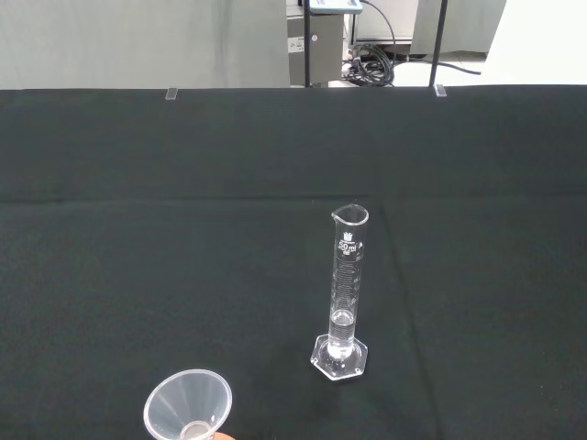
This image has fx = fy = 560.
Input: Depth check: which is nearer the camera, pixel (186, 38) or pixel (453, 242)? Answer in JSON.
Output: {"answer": "pixel (453, 242)"}
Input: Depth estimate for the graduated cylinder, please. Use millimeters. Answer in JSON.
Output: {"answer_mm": 526}
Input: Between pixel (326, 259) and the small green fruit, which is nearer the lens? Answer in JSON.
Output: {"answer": null}
